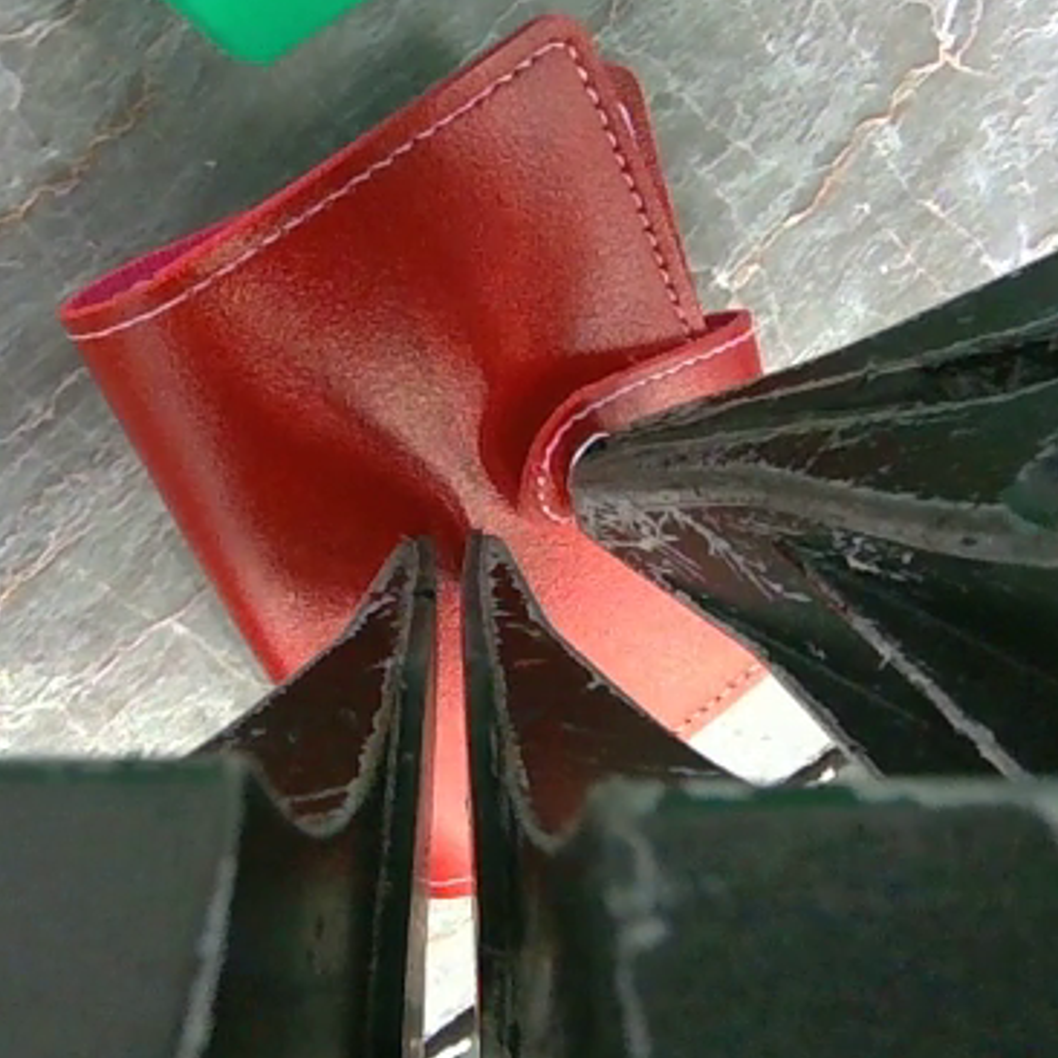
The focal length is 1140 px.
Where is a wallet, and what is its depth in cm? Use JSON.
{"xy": [380, 359], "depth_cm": 13.9}
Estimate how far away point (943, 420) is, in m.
0.092
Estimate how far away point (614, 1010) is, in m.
0.033
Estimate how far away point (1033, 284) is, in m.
0.096
